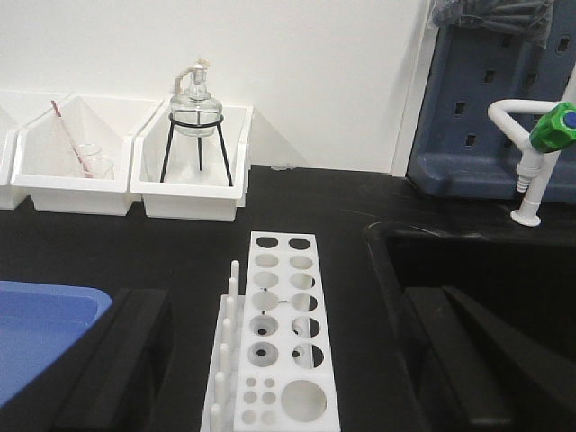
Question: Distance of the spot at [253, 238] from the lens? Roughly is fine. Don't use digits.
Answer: Forty-seven centimetres.

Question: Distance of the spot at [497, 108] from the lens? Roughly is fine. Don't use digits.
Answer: Sixty-one centimetres.

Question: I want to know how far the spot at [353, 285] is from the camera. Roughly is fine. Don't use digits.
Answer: Fifty-seven centimetres.

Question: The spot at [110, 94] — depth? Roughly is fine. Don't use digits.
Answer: Seventy-nine centimetres.

